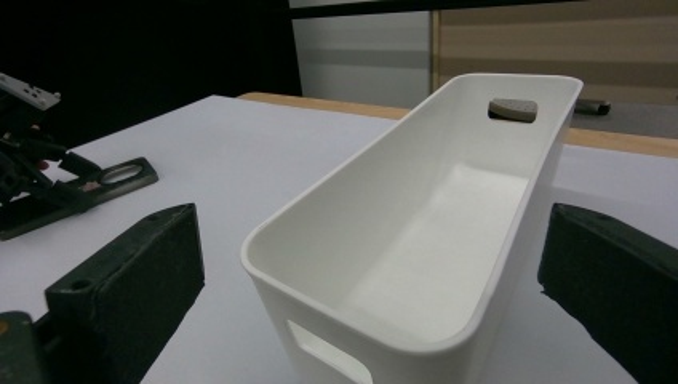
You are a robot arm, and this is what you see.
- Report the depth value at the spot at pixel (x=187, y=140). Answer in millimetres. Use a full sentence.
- The spot at pixel (x=187, y=140) lies at roughly 539 mm from the camera.
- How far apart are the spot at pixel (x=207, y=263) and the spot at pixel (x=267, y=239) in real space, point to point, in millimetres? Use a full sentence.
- The distance separating the spot at pixel (x=207, y=263) and the spot at pixel (x=267, y=239) is roughly 150 mm.
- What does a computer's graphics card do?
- It processes and renders images for output to a display.
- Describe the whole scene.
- A long, empty white bin with handle cutouts at its ends stands on a white-covered table between two dark gripper fingers. Part of a dark mechanical device is visible at the left. The background has a black area, a pale panel and a brown surface.
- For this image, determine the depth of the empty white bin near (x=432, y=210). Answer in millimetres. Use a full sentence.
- The depth at the empty white bin near (x=432, y=210) is 305 mm.
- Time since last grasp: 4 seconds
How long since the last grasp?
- It has been 4 seconds since the last grasp.
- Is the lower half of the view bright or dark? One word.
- Bright
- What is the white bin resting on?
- It is resting on a table with a white surface.
